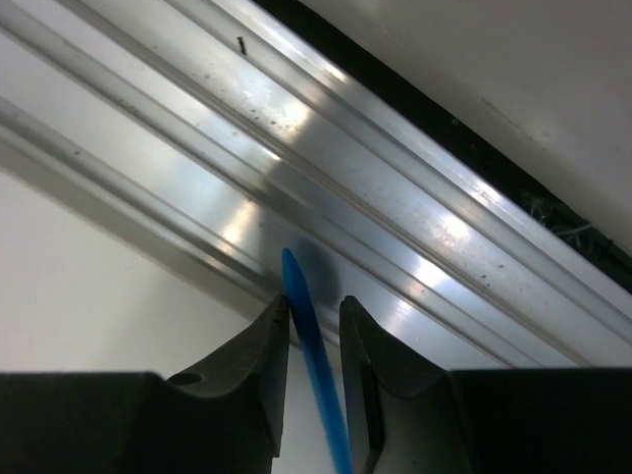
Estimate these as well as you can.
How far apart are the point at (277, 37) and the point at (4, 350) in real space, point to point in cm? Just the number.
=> 15.6
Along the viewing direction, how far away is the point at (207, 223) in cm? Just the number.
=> 15.1
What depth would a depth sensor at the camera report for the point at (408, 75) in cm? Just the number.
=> 16.3
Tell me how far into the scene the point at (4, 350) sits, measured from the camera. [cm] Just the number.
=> 15.0
